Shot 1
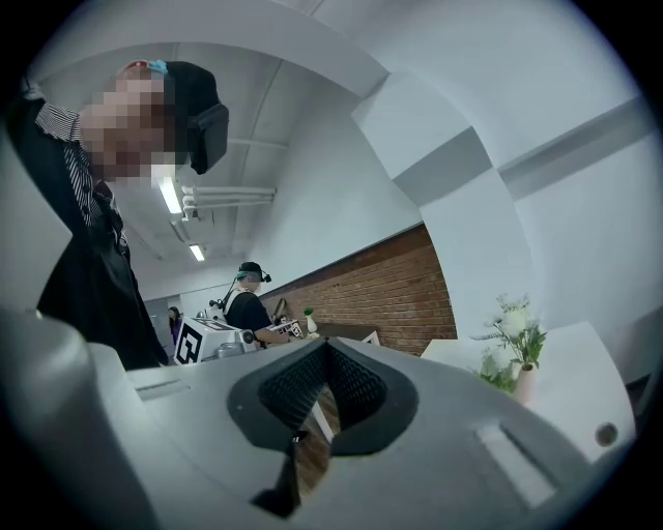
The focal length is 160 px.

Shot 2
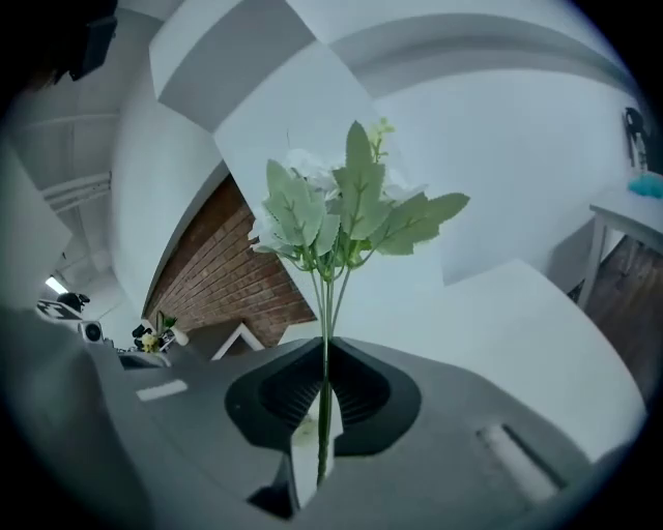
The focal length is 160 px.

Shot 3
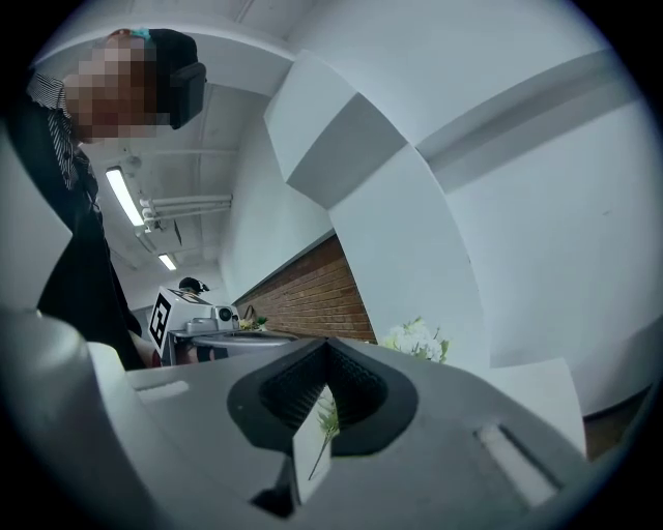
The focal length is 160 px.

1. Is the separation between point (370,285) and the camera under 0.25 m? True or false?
False
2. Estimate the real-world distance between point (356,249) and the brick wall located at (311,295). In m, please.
0.74 m
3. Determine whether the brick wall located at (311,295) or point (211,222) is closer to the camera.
The brick wall located at (311,295)
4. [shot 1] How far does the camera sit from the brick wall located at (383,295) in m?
1.17 m
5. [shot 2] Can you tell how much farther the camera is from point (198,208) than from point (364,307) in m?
0.14 m
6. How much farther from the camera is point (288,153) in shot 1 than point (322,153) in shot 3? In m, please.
1.19 m
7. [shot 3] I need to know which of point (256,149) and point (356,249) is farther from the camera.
Point (256,149)
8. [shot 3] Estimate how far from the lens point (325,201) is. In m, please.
0.59 m
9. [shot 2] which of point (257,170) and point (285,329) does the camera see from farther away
Point (285,329)
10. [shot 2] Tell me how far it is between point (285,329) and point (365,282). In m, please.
0.70 m
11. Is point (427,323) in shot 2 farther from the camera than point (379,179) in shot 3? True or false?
False
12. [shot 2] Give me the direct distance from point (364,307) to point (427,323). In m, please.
0.18 m
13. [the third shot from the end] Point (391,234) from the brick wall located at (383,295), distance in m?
0.51 m
